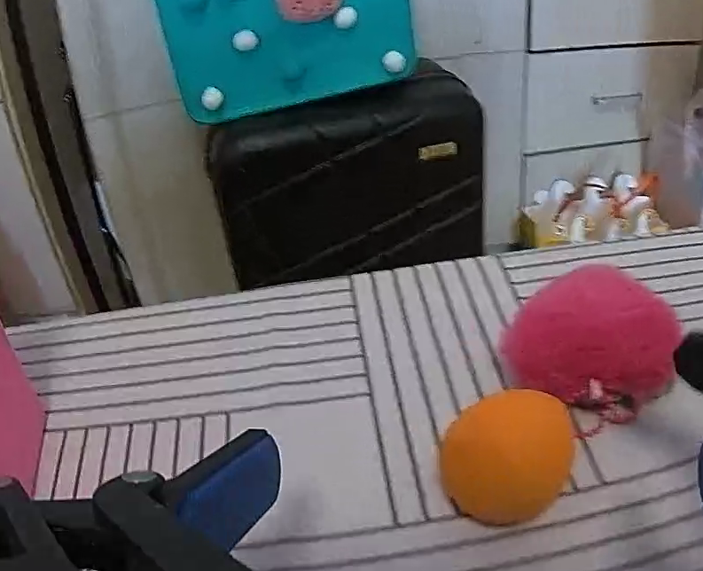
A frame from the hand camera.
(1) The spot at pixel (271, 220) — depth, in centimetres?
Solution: 83.5 centimetres
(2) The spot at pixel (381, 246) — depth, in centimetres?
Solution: 87.9 centimetres
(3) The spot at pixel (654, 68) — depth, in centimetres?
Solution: 103.4 centimetres
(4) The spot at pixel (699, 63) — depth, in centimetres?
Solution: 103.3 centimetres
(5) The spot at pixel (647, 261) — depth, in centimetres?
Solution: 30.2 centimetres
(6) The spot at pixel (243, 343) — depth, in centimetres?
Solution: 28.5 centimetres
